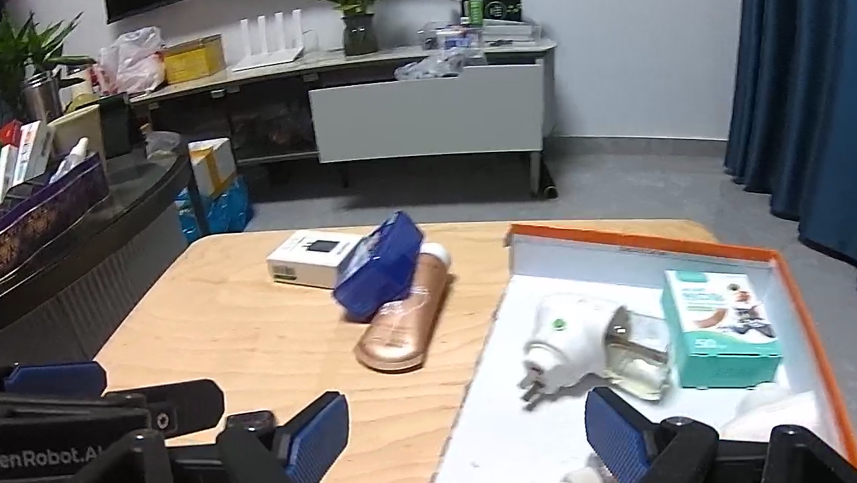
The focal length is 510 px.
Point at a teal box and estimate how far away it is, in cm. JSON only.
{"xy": [718, 330], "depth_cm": 30.8}
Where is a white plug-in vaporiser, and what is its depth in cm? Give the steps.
Location: (567, 337)
Edges: (556, 394), (588, 297)
Apparent span = sqrt((588 - 556)^2 + (394 - 297)^2) = 102 px
True span: about 6.3 cm
Distance = focal length * true span / apparent span = 510 * 6.3 / 102 = 31.5 cm
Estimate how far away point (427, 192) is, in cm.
156.2
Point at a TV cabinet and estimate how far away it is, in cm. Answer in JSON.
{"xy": [429, 117], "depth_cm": 126.7}
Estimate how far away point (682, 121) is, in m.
1.68
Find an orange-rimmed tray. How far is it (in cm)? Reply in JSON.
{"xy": [814, 343], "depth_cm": 27.1}
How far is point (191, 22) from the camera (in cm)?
146.3
